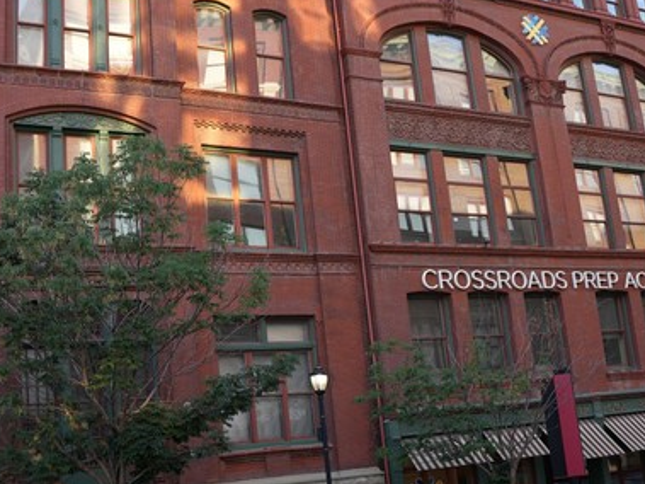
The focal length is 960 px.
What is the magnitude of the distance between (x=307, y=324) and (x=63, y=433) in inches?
349

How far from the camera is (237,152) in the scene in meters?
26.4

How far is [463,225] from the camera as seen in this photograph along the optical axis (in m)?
28.8

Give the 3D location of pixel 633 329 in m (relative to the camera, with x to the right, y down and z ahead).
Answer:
(10.12, 2.85, 30.59)

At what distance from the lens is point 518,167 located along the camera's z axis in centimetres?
3055

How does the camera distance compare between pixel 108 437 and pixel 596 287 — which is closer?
pixel 108 437

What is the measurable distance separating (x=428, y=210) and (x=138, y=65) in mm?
9206

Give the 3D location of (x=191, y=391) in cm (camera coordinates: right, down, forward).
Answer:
(-314, 359, 2336)

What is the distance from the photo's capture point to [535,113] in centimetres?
3088

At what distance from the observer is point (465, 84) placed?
3065 cm

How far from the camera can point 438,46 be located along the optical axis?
30475 mm

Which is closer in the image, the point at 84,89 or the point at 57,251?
the point at 57,251

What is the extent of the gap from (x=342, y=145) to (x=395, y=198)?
216 centimetres

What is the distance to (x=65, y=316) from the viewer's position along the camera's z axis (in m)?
18.2

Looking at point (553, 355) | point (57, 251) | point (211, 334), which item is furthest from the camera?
point (553, 355)

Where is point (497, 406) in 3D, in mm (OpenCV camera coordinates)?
(4244, 3971, 22966)

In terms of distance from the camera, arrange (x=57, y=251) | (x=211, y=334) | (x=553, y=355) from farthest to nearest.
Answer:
(x=553, y=355)
(x=211, y=334)
(x=57, y=251)

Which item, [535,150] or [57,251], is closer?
[57,251]

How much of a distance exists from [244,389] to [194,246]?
592 centimetres

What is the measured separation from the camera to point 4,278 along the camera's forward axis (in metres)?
17.9

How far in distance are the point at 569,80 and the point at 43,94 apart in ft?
58.8

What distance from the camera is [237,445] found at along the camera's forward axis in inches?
946

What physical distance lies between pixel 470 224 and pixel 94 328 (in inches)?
539
